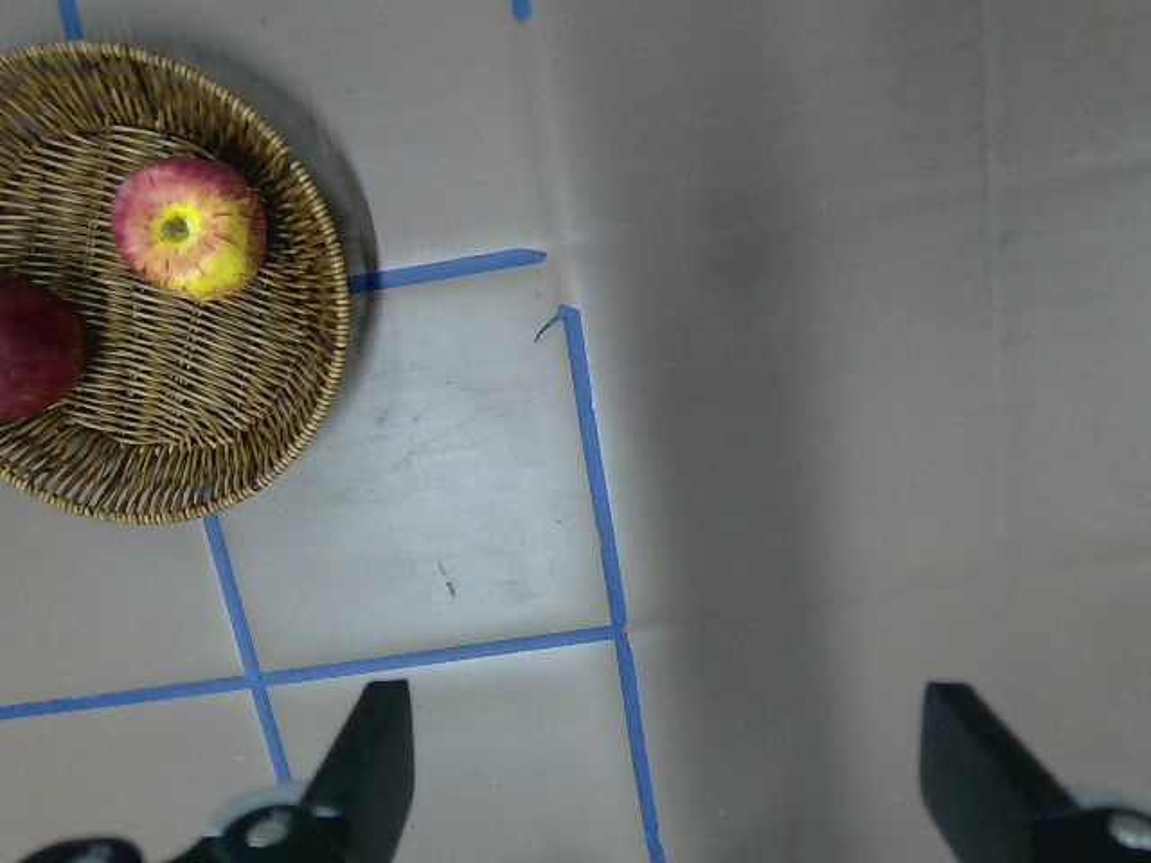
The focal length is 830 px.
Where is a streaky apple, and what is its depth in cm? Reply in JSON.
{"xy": [189, 223], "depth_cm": 39.8}
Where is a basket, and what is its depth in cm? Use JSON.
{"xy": [198, 400], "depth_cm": 48.2}
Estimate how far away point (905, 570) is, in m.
0.509
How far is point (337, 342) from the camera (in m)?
0.439
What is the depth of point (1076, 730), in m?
0.537
